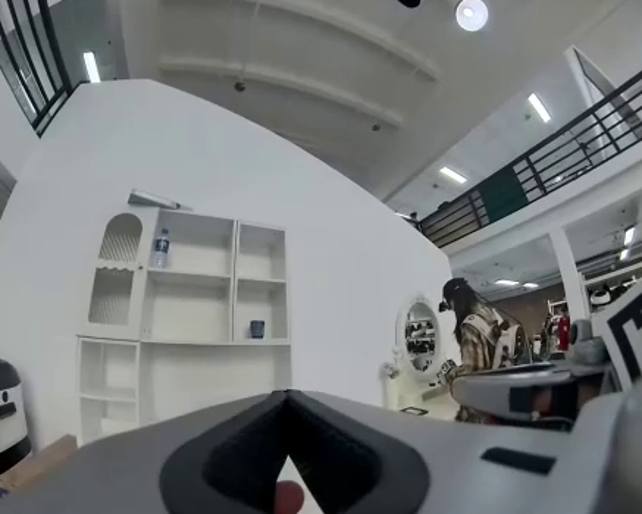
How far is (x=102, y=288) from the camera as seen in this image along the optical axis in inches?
25.72

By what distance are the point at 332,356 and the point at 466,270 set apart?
155.73 inches

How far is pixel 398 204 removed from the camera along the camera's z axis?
5.568m

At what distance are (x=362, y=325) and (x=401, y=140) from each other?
5.194 m

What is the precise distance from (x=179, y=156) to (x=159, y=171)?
196 mm

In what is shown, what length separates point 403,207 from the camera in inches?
224.77

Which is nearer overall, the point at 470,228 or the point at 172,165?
the point at 172,165

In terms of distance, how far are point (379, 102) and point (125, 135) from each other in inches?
205.39

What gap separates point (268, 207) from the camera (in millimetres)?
1493

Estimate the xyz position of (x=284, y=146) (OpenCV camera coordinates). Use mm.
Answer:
(-293, -972, 1825)

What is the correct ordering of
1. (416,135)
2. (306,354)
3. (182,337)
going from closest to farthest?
(182,337)
(306,354)
(416,135)

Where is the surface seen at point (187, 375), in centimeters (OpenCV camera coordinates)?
(-68.8, 62.3, 93.1)

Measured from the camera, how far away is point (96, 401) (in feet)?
1.993

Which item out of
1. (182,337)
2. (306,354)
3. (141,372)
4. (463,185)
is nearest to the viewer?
(141,372)

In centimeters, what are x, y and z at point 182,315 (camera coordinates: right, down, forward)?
(-72.3, 30.3, 99.9)

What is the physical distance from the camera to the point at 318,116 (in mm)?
4508

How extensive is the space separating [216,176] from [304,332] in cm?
120.7

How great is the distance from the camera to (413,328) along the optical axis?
68.21 inches

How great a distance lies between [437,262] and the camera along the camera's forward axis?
224.6 cm

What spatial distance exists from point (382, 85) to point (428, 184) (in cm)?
247.5

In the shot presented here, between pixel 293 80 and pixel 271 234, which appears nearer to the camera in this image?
pixel 271 234

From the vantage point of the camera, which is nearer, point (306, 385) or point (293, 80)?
point (306, 385)

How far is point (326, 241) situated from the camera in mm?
1624
